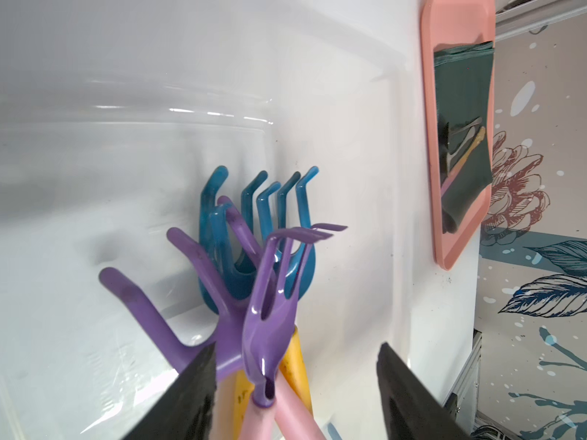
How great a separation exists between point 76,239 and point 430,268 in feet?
1.466

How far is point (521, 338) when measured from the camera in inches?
25.27

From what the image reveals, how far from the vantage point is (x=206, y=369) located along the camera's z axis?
85 millimetres

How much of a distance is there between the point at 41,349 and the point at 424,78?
16.41 inches

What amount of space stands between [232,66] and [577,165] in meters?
0.696

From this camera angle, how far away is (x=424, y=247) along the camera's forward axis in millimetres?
384

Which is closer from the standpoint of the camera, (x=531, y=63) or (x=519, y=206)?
(x=531, y=63)

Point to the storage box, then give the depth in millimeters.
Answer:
(177, 114), 140 millimeters

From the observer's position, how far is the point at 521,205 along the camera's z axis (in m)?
0.572

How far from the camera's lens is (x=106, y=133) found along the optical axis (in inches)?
4.78

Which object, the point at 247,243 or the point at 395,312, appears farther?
the point at 395,312

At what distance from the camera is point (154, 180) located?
13.7 cm

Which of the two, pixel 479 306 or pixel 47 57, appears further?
pixel 479 306

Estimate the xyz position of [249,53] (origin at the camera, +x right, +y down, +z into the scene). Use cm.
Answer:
(-2.9, -10.4, 16.3)

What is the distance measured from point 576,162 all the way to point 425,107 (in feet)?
1.397

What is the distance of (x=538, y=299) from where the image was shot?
1.945 feet

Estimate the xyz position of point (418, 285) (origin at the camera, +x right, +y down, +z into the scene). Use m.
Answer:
(0.195, 0.096, 0.386)

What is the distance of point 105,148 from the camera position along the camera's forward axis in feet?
0.400
